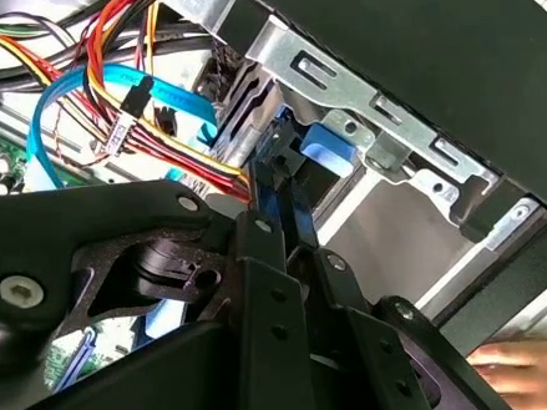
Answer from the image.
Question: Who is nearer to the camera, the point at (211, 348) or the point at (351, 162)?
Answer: Closer: the point at (211, 348)

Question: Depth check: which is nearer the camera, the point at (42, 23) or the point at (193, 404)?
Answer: The point at (193, 404) sits closer.

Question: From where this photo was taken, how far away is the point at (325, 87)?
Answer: Close to 13.3 centimetres.

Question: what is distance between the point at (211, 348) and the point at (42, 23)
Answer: Roughly 23.2 centimetres.

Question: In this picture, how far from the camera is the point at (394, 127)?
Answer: The camera is 14.0 centimetres from the point at (394, 127).

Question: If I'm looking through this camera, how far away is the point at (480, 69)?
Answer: The depth is 13.0 centimetres.

